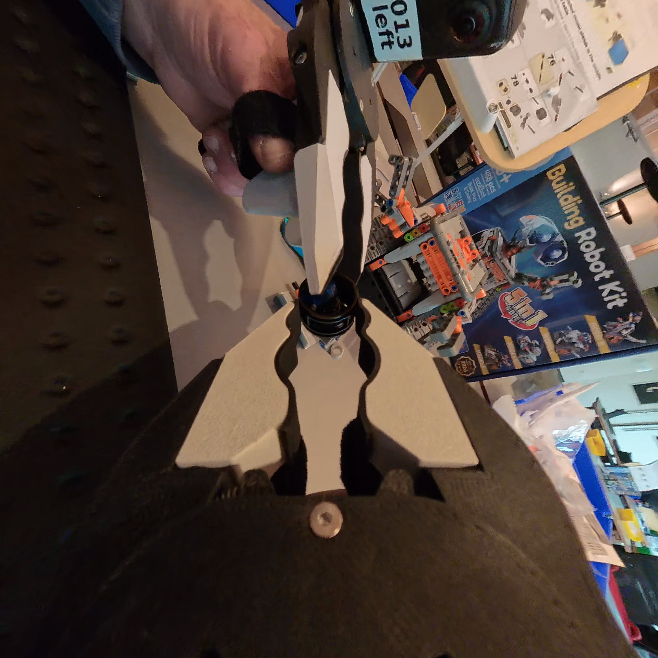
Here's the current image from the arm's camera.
Operator: Figure out whether the point at [7, 453] or the point at [579, 514] is nearer the camera.
Robot: The point at [7, 453]
Operator: Measure how far the point at [620, 613] and the point at [1, 283] are from each other.
Robot: 361.5 centimetres
Operator: How much distance separates the camera from the point at [1, 283]?
Robot: 12.3 centimetres
Operator: Is the point at [620, 613] more remote from the camera than the point at [48, 175]? (Y/N)
Robot: Y
Operator: Of the point at [203, 230] and the point at [594, 311], which has the smaller depth?
Robot: The point at [203, 230]
